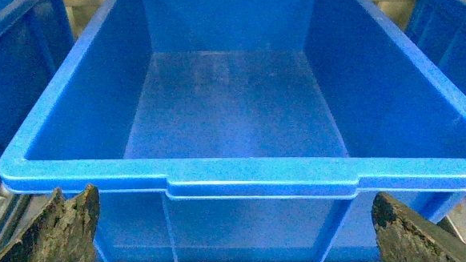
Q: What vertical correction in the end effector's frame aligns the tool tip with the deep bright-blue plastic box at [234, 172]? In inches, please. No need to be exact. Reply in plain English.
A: The up/down move of the end effector in its own frame that lines it up with the deep bright-blue plastic box at [234, 172] is 2 inches down.
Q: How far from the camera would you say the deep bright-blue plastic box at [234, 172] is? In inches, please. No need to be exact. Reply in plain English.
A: Looking through the camera, the deep bright-blue plastic box at [234, 172] is about 8 inches away.
